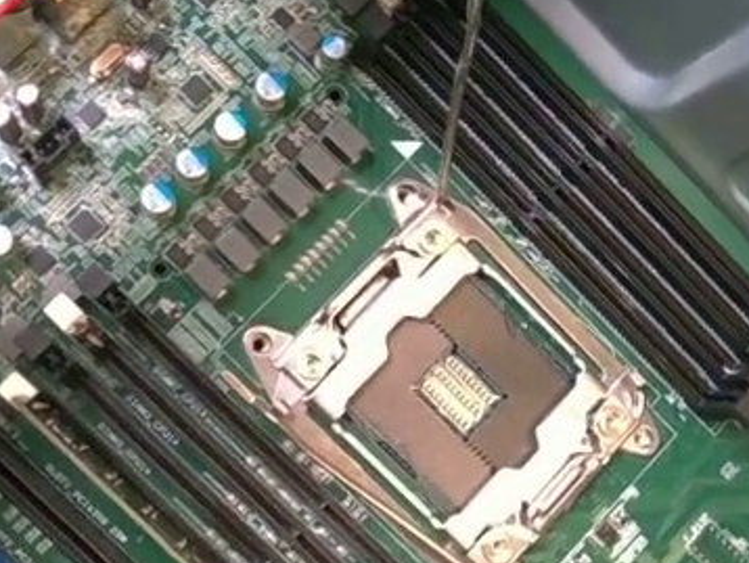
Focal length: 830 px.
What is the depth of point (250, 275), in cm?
22.0
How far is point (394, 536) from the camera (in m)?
0.22
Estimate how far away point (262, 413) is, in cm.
21.9
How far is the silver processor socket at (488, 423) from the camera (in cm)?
22.4
